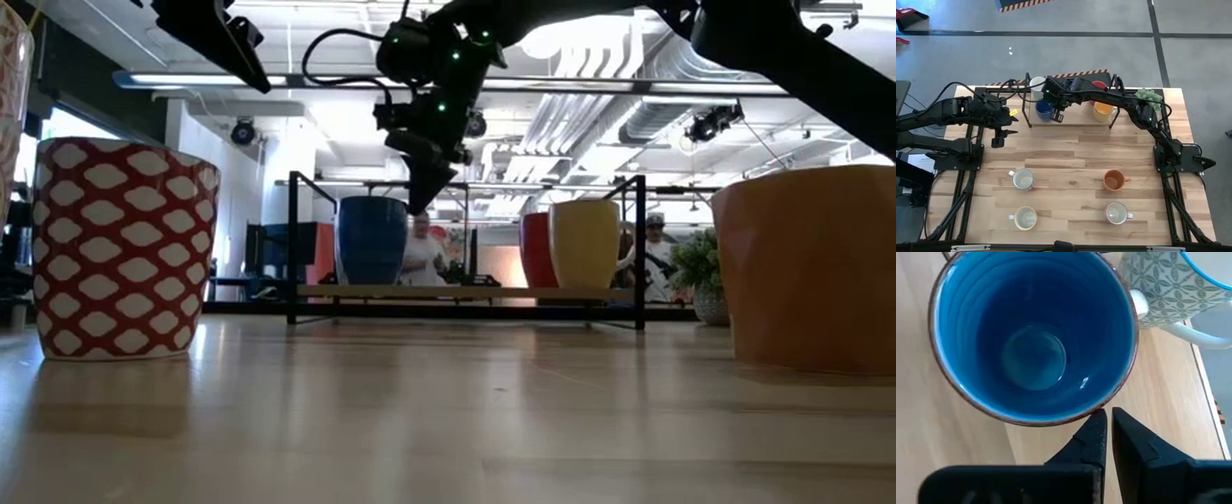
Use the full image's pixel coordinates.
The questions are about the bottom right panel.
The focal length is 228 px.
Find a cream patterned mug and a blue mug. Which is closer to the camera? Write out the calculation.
Cream patterned mug: pixel (1209, 287), depth ≈ 12.0 cm
Blue mug: pixel (1030, 335), depth ≈ 15.5 cm
Comparison: 12.0 < 15.5
Answer: cream patterned mug
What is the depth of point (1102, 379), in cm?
11.0
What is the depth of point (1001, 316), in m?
0.13
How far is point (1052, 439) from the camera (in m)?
0.19
